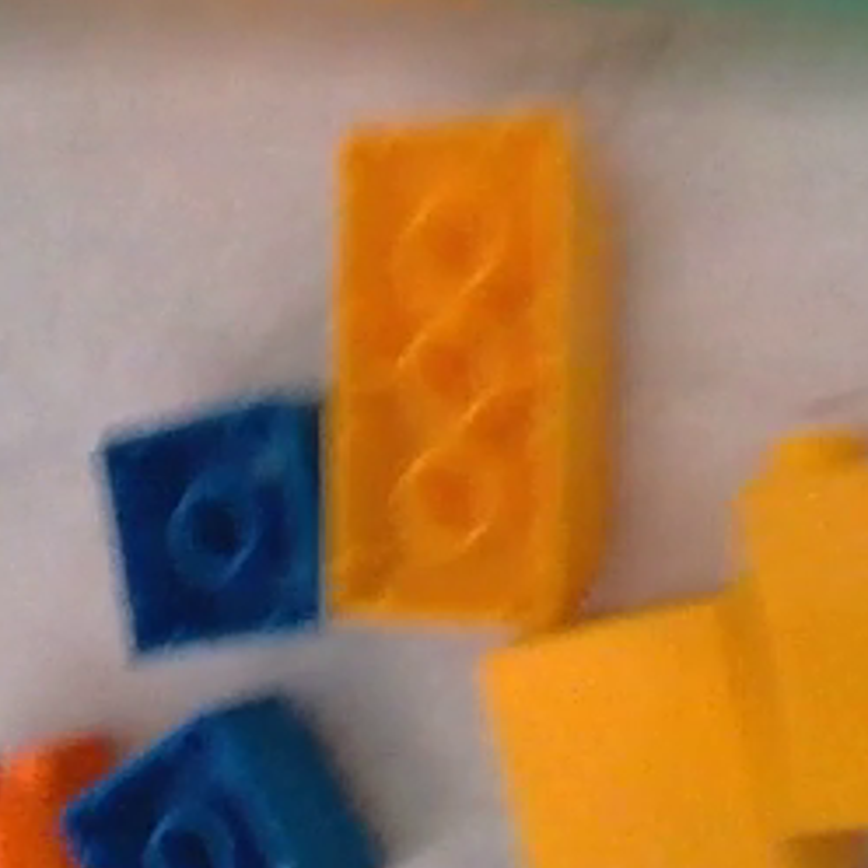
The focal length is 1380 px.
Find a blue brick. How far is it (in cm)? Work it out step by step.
Location: (215, 495)
Edges: (207, 418), (241, 636)
Size in pixels = sqrt((241 - 207)^2 + (636 - 418)^2) = 221 px
True size: about 3.0 cm
Depth = focal length * true size / size in pixels = 1380 * 3.0 / 221 = 18.7 cm
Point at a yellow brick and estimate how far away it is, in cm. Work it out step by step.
Location: (474, 327)
Edges: (467, 124), (467, 621)
Size in pixels = 621 - 124 = 497 px
True size: about 6.3 cm
Depth = focal length * true size / size in pixels = 1380 * 6.3 / 497 = 17.5 cm
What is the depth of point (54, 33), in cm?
22.4
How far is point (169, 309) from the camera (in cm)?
21.5
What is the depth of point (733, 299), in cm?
18.2
